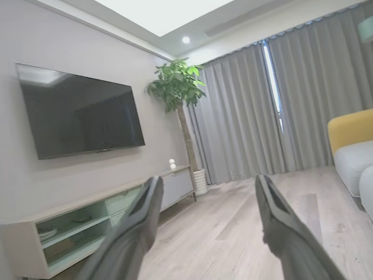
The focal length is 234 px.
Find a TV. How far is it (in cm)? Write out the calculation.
Position in the image: (81, 111)
Endpoints: (76, 74), (87, 153)
Apparent size = √((87 − 76)² + (153 − 74)²) = 80 px
Physical size ≈ 72.2 cm
Distance = focal length × physical size ÷ apparent size = 234 × 72.2 ÷ 80 = 211.2 cm
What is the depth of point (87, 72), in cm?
233.2
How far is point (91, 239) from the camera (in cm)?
185.1
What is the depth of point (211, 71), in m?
3.928
